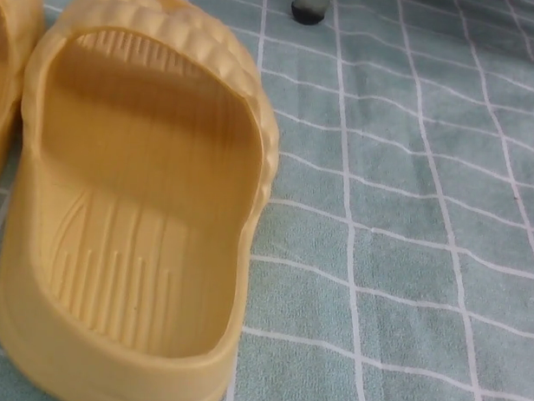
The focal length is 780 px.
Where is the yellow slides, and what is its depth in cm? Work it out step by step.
Position in the image: (116, 216)
Endpoints: (14, 189), (257, 225)
Apparent size = √((257 − 14)² + (225 − 189)²) = 246 px
Physical size ≈ 9.1 cm
Depth = focal length × physical size / apparent size = 780 × 9.1 / 246 = 28.9 cm
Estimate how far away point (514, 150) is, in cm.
43.1
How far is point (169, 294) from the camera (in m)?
0.269
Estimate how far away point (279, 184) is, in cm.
35.4
